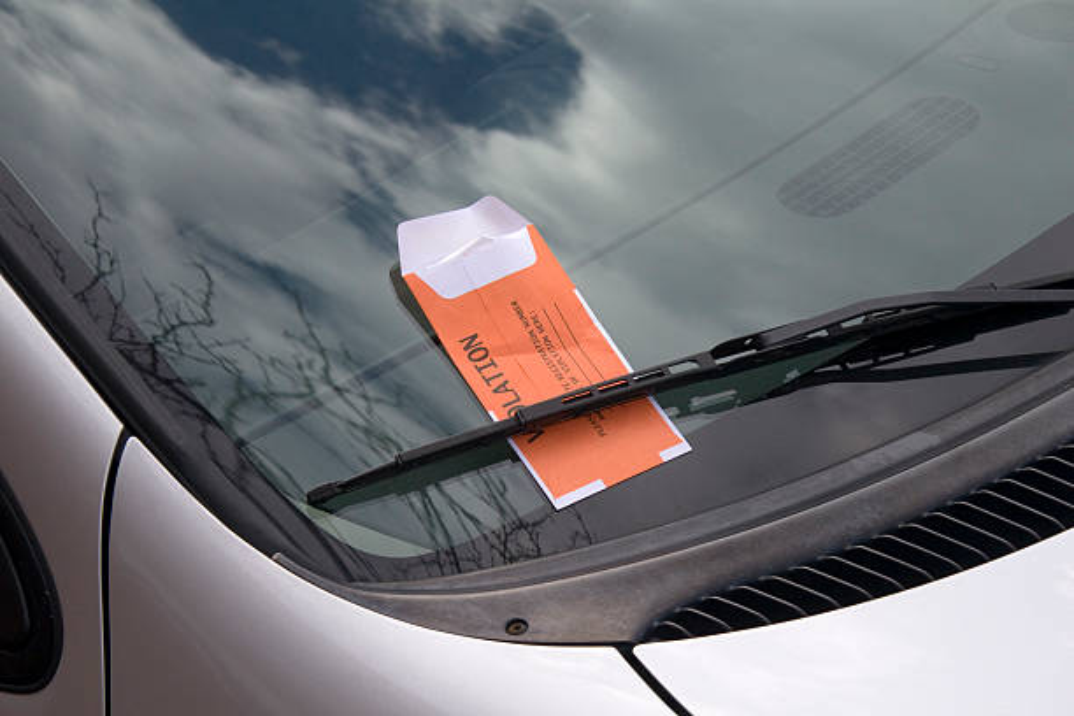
Operator: How long is the orange parking ticket at x=529, y=344 at its longest point? Use millimetres. Number only.
Robot: 180
Operator: the orange parking ticket at x=529, y=344 how wide
Use millimetres. Number only.
Robot: 79
